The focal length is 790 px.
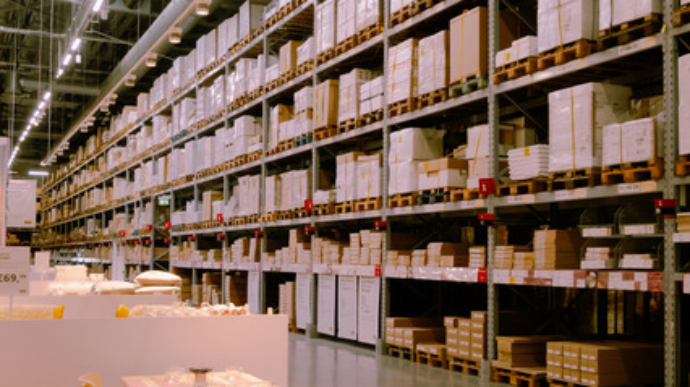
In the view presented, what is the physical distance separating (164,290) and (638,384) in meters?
5.49

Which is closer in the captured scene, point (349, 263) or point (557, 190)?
point (557, 190)

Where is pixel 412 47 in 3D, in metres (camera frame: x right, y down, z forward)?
(0.98, -2.10, 11.63)

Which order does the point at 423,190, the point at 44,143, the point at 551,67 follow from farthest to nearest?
the point at 44,143
the point at 423,190
the point at 551,67

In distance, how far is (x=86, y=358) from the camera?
5.26m

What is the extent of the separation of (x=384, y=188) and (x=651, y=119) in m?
5.17

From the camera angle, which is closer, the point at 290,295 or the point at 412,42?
the point at 412,42

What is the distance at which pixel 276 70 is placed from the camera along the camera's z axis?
638 inches

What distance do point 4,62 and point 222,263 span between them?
33.7ft

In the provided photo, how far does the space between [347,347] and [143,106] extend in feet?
48.8

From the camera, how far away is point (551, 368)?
28.8 ft

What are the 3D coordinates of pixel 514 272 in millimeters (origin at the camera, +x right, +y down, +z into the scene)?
(2037, 957, 9443)

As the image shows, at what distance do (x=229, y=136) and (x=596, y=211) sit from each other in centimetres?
957

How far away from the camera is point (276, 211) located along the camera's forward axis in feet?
52.6

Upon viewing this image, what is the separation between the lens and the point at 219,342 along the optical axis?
569cm

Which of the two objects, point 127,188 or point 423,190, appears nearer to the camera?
point 423,190

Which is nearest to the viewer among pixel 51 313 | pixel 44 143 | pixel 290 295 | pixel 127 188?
pixel 51 313

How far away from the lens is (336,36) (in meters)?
13.9

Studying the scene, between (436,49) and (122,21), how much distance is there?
47.0ft

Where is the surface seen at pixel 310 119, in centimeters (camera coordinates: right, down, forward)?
(-64, -136, 1466)

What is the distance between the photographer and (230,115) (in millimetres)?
18188

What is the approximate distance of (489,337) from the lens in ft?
32.1

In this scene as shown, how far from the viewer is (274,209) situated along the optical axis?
1617 cm
